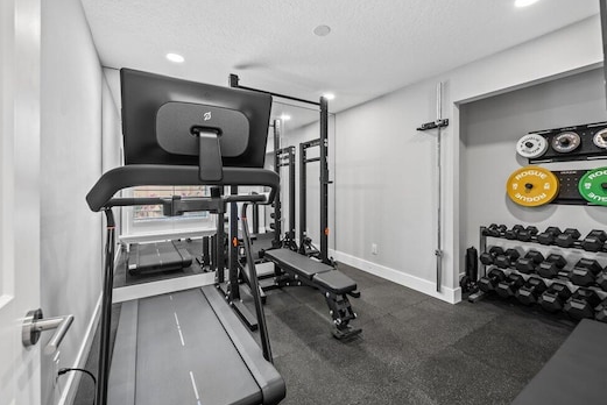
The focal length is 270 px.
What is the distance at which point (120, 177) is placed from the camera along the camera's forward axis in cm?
108

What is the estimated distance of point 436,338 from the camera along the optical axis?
2.38 m

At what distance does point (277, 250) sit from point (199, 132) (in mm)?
2593

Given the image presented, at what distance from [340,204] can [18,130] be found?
442 centimetres

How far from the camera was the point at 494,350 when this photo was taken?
2.18 m

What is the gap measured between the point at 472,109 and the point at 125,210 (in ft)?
18.3

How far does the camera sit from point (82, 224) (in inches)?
85.3

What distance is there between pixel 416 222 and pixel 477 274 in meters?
0.88

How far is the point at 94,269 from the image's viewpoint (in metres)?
2.73

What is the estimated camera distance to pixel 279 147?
3.99 metres

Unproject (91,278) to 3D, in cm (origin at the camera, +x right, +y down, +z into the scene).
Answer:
(-193, 69, 252)

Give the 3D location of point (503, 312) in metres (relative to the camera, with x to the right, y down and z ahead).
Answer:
(2.11, 1.14, 2.80)

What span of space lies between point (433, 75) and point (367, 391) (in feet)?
10.9

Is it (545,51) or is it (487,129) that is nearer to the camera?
(545,51)

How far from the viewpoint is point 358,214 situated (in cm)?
442

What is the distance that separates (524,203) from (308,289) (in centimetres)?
267

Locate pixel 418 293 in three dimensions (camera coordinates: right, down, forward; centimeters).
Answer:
(145, 113, 334)

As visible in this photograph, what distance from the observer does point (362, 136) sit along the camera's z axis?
14.0 ft

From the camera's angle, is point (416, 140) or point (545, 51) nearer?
point (545, 51)

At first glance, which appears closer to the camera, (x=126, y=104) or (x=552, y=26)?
(x=126, y=104)

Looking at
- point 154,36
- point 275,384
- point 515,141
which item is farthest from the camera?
point 515,141

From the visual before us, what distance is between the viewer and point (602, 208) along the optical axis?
2426 millimetres

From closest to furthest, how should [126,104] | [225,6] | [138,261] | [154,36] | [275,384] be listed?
1. [126,104]
2. [275,384]
3. [225,6]
4. [154,36]
5. [138,261]
